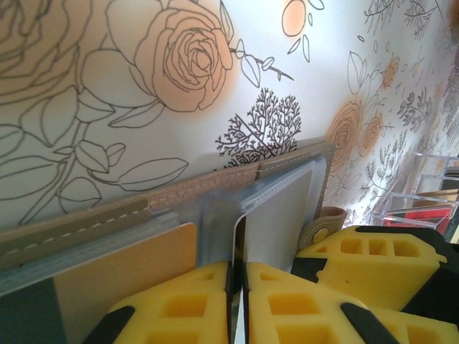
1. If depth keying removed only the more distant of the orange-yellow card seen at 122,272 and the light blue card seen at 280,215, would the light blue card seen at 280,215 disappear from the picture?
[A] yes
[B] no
A
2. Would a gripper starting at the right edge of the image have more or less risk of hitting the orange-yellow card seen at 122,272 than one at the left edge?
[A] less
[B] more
A
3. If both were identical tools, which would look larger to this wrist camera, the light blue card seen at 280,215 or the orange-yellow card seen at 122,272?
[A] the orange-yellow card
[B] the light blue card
A
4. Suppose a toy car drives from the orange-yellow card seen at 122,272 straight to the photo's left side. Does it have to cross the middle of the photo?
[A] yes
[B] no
B
